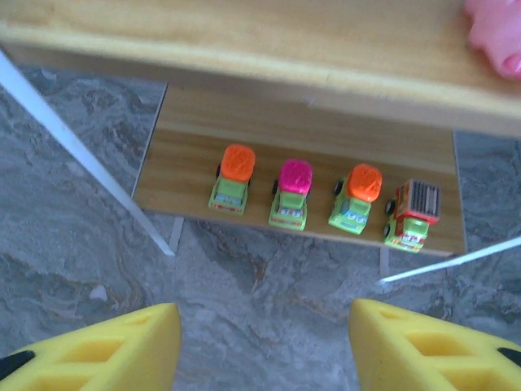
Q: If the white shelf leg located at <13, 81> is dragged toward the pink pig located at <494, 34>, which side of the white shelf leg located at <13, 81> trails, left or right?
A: left
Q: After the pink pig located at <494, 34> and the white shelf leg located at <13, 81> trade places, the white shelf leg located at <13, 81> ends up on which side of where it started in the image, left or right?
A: right
